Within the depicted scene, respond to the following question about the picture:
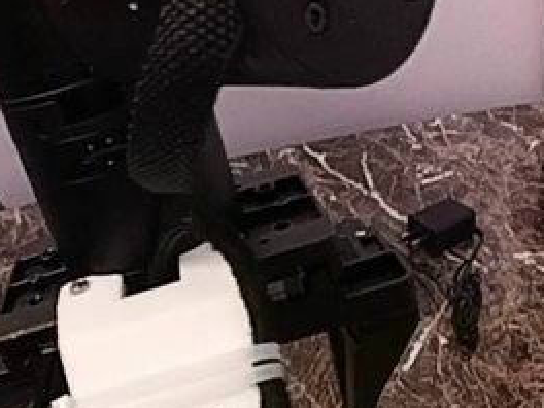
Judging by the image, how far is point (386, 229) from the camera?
61.2 cm

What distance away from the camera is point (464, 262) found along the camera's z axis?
542 millimetres

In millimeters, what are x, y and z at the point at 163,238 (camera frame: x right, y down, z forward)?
(-28, 9, 183)

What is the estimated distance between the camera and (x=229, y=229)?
0.192 metres

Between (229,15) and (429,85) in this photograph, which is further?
(429,85)

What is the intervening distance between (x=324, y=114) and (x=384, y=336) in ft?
2.082

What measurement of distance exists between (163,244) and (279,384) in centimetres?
5.4

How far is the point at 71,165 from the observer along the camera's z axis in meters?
0.173

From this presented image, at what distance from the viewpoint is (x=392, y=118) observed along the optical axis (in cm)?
84.9

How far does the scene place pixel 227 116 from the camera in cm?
78.7

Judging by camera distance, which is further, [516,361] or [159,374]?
[516,361]

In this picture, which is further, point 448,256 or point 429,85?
point 429,85

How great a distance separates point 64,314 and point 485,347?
368 millimetres

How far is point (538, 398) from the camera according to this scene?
16.71 inches

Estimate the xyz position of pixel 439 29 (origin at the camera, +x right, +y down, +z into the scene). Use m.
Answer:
(0.199, -0.211, 0.816)

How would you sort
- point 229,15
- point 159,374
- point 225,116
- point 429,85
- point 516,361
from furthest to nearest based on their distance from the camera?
point 429,85 > point 225,116 > point 516,361 > point 159,374 > point 229,15

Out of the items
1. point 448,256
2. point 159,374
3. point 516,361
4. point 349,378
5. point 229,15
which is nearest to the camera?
point 229,15

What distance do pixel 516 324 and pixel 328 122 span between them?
15.66 inches

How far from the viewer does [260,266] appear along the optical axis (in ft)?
0.610

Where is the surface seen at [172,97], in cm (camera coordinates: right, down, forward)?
(-1.7, -1.9, 12.3)

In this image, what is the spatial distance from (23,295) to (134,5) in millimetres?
123

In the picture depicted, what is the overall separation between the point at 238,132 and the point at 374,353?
2.003ft

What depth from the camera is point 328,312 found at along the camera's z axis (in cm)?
19.4
